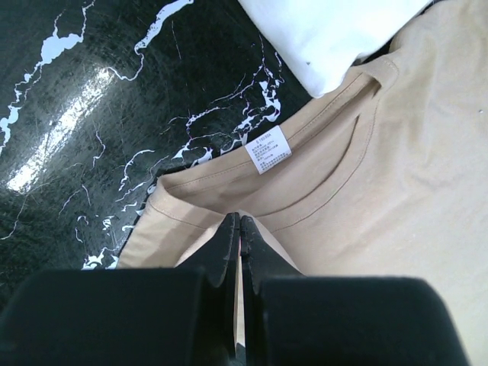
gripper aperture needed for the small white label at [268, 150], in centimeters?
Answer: 3.1 cm
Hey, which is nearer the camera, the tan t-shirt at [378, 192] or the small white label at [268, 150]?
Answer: The small white label
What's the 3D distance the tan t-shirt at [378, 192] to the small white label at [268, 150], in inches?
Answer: 4.8 in
